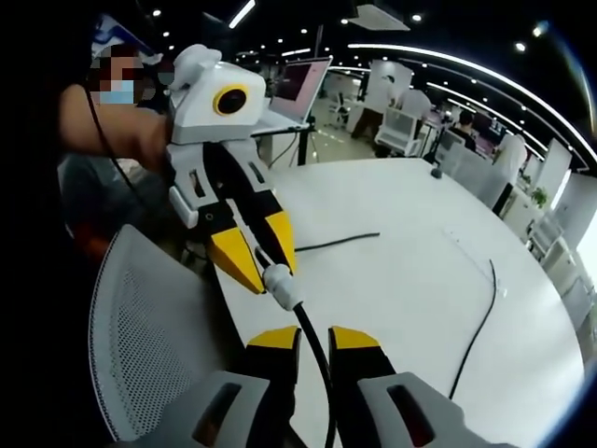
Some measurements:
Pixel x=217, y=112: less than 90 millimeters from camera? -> No.
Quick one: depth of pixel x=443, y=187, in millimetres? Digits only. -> 758
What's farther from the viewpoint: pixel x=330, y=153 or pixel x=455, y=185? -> pixel x=330, y=153
